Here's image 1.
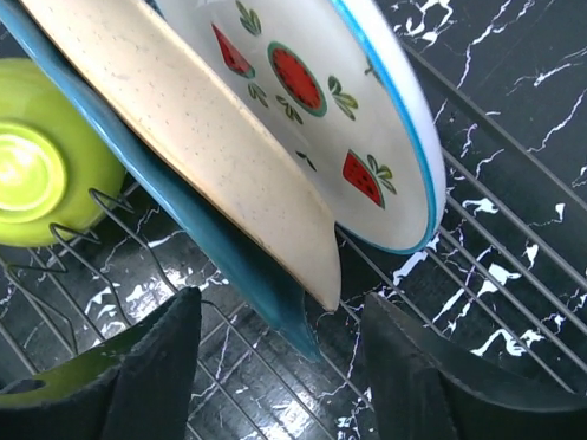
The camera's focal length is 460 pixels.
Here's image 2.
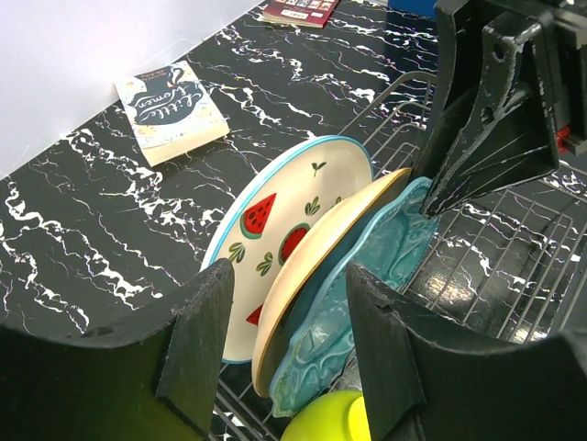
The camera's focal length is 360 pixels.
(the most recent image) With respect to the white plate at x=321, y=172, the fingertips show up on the left side of the frame.
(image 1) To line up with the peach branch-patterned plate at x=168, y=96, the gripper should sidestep left.
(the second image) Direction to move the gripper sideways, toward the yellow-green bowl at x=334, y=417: right.
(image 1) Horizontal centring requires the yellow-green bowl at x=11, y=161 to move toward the right.
